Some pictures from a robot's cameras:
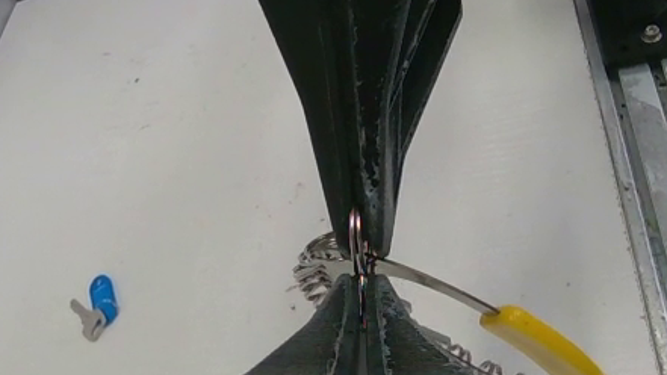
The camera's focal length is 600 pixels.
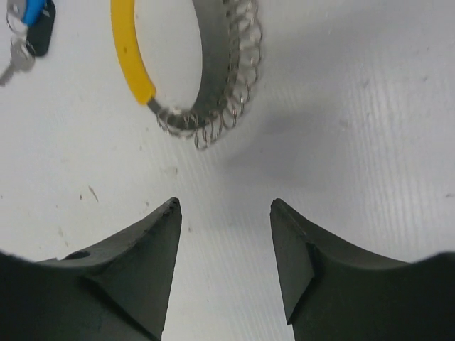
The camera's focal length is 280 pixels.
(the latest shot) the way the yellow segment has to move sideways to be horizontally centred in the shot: right.
